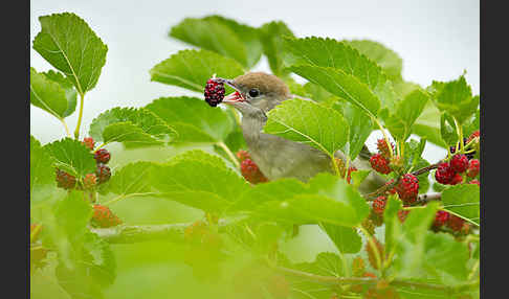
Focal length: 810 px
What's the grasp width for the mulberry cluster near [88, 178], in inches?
1.0 in

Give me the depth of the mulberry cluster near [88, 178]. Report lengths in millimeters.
325 mm

